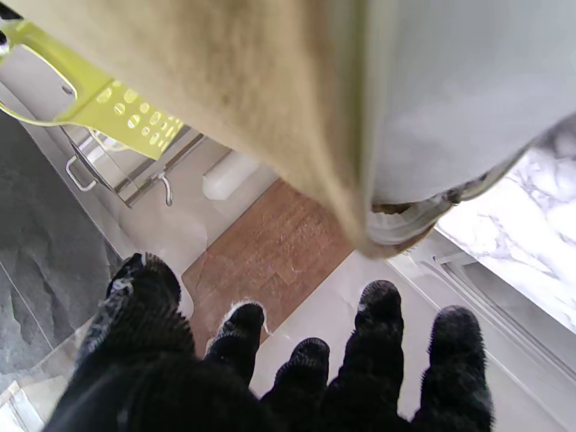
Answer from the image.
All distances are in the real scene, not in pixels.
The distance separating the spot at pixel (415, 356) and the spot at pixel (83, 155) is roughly 64.4cm.
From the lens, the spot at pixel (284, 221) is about 49.7cm away.
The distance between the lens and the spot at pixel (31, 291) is 52.1cm.
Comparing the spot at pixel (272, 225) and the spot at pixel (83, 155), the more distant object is the spot at pixel (83, 155).
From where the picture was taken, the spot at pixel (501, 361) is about 41.2cm away.
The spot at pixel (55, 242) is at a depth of 54.7cm.
